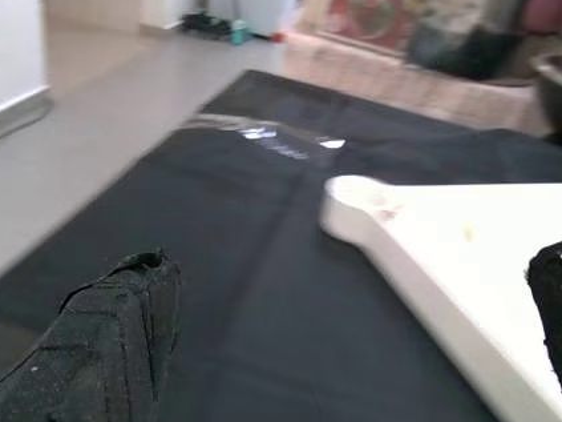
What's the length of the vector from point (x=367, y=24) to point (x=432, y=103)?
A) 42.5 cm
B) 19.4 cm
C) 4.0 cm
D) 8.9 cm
B
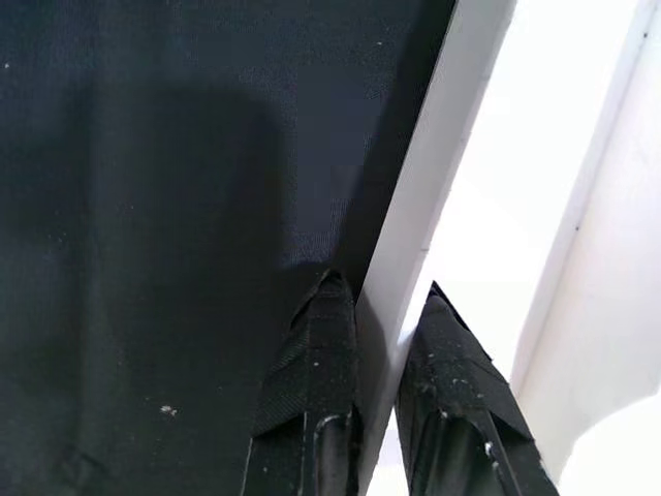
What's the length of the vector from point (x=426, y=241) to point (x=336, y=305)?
2.2 cm
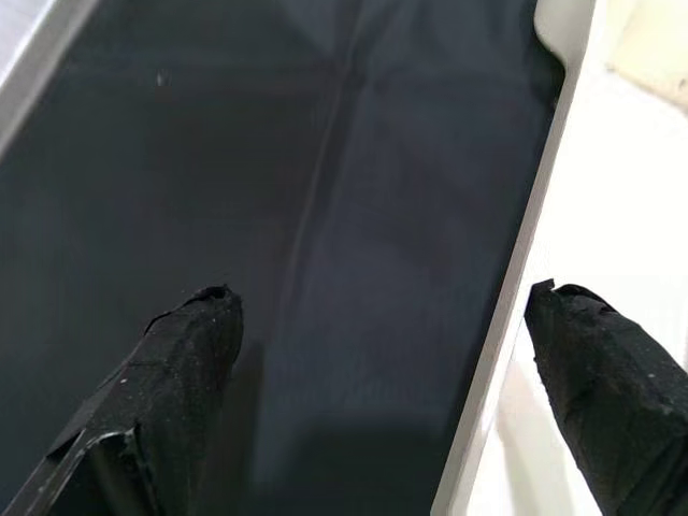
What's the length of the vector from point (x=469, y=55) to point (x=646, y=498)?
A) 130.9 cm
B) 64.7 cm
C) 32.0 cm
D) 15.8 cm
D
